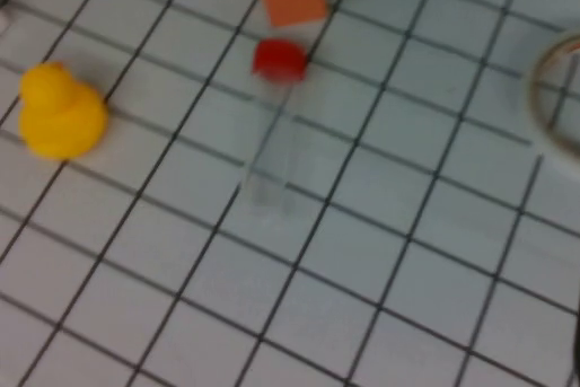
Before the grasp: does the red cap seen at (x=279, y=59) fit within a 3.1 inches grip aperture? (Y/N)
Y.

how far is it the red cap seen at (x=279, y=59) to the yellow duck seen at (x=63, y=113)
Around 4.9 inches.

